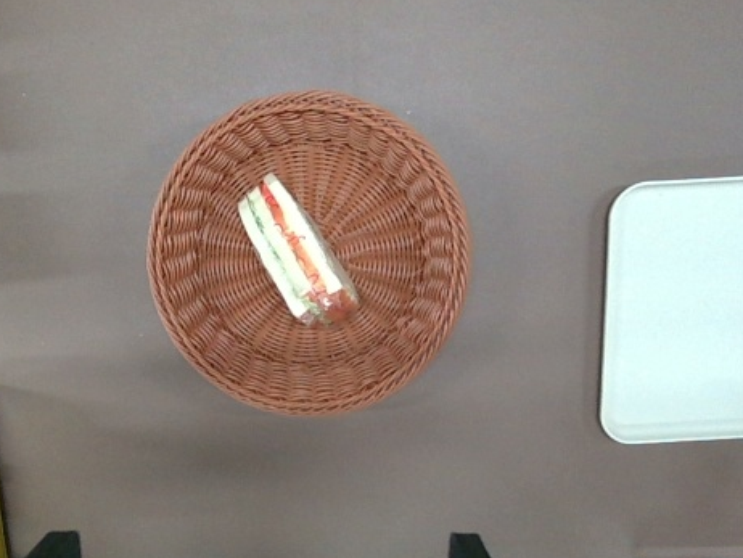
Could you tell me whether the basket would fit into a gap 5 in wide? (Y/N)
N.
Would you say the sandwich or the basket is farther from the camera?
It would be the basket.
